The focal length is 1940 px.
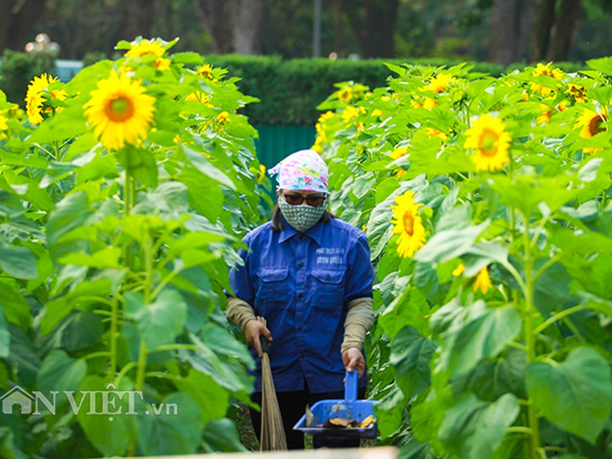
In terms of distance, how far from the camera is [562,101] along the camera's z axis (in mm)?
10375

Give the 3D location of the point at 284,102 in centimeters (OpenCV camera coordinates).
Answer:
(-39, -230, 3532)

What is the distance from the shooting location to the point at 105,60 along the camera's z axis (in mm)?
6058

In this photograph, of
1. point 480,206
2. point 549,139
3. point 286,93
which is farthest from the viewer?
point 286,93

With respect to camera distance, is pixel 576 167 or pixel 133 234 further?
pixel 576 167

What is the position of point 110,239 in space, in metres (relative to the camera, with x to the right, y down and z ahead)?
(-0.54, 0.03, 5.35)

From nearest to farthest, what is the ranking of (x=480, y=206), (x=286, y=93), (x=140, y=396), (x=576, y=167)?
(x=140, y=396), (x=480, y=206), (x=576, y=167), (x=286, y=93)

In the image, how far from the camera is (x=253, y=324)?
8736 mm

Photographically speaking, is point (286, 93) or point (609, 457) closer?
point (609, 457)

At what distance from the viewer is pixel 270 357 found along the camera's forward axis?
9220 millimetres

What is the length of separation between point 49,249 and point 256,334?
10.9ft

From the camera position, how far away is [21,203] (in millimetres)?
6189

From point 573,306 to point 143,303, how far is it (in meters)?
1.26

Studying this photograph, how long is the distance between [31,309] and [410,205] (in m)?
1.40

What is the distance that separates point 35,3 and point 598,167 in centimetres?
6279

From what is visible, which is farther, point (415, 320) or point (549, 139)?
point (549, 139)

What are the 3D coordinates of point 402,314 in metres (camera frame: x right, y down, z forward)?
(0.32, 0.29, 6.51)

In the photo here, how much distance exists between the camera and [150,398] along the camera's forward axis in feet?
16.3

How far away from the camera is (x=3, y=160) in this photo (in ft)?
22.9

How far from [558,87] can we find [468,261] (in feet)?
18.0

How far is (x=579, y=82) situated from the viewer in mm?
10297

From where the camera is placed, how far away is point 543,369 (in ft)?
15.5

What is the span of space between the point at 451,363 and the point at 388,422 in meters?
1.89
